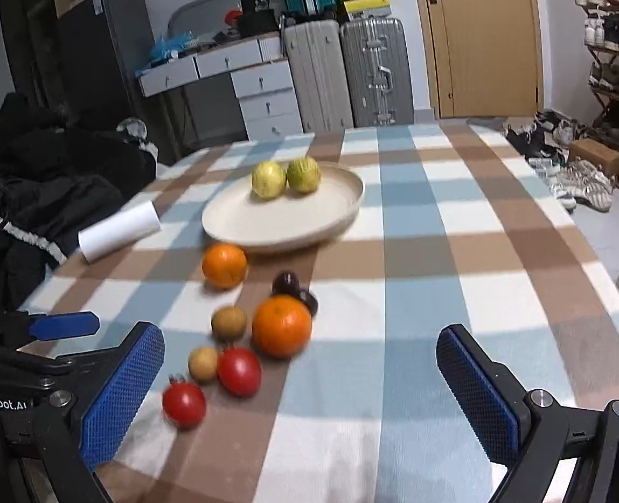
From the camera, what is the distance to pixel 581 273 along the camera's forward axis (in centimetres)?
22.7

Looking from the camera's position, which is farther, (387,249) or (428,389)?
(387,249)

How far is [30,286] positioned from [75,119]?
204.6cm

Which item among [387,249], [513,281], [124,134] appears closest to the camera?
[513,281]

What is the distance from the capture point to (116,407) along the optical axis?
7.3 cm

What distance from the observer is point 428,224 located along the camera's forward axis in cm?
33.6

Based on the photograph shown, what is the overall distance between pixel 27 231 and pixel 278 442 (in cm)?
78.4

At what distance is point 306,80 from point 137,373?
6.067ft

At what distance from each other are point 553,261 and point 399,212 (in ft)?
0.590

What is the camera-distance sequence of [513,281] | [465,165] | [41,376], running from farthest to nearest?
[465,165] → [513,281] → [41,376]

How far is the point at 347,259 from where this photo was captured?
314 mm

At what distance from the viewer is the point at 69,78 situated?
1688 millimetres

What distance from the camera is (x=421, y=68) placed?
76.70 inches

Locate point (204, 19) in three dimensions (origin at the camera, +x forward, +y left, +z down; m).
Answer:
(1.801, 0.724, -1.609)

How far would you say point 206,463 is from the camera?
16.8 cm

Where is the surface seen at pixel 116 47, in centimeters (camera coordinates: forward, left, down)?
(154.7, 123.5, -129.5)

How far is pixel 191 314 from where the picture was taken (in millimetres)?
287

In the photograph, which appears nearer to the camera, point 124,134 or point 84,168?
point 84,168

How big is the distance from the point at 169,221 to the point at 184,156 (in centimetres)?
205.6

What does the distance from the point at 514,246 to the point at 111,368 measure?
0.327 metres

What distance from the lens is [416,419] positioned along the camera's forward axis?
0.571 ft

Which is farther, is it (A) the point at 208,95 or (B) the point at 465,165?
(A) the point at 208,95

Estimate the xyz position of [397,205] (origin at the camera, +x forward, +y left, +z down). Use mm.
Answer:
(380, -104, -54)
